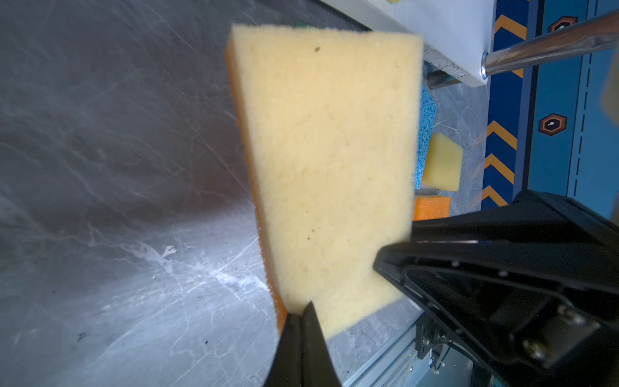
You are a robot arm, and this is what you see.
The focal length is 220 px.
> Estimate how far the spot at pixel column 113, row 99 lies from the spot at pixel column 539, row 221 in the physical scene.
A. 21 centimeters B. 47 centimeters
A
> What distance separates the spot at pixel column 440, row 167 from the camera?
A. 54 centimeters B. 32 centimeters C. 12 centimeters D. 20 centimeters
B
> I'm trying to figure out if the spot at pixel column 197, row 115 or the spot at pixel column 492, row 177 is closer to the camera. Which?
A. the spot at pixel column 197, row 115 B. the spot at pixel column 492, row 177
A
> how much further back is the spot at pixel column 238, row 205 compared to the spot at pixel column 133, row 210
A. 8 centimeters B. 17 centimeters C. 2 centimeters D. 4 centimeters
D
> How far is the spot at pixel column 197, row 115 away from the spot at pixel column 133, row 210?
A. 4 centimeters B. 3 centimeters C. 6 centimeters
C
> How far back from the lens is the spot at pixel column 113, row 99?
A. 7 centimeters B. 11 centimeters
B
